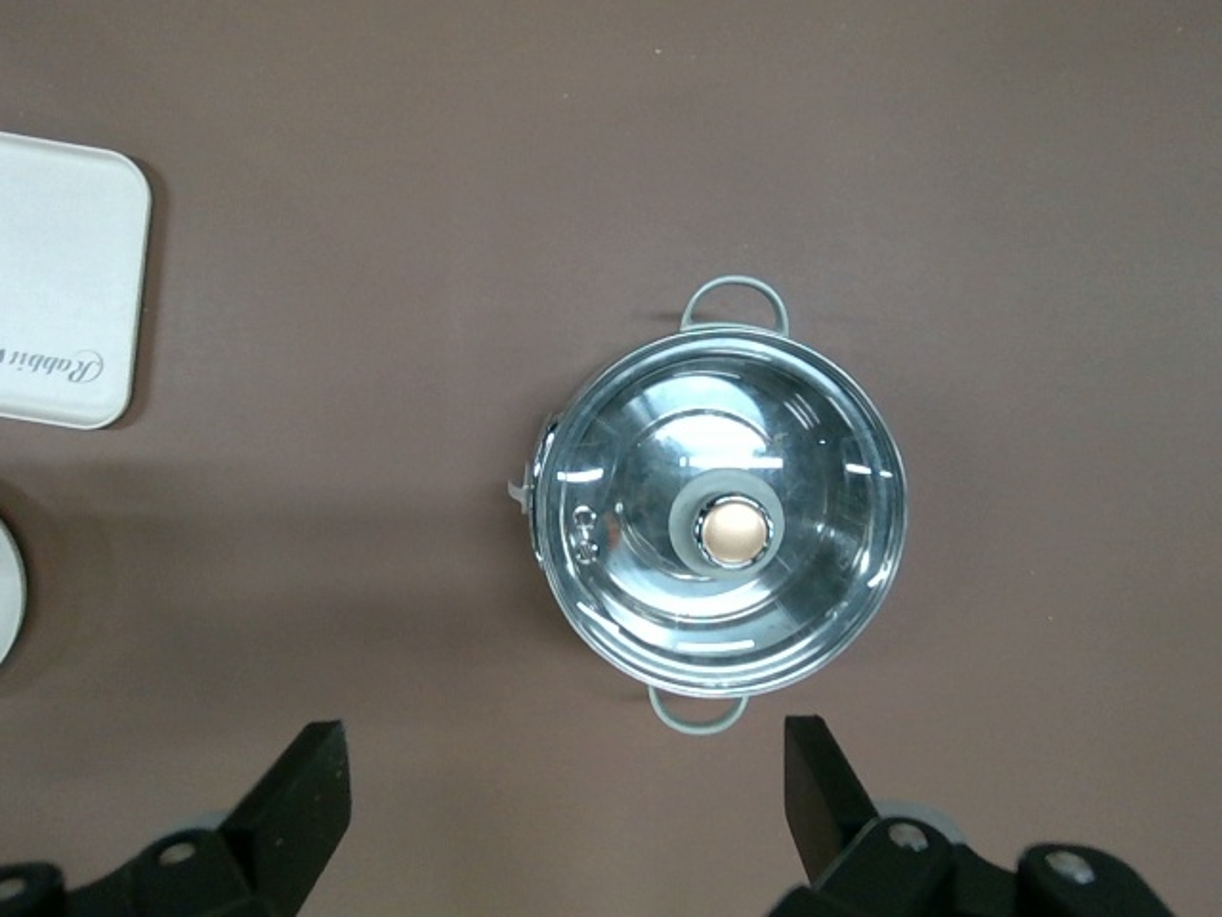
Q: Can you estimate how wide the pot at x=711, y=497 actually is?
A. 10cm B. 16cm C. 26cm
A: C
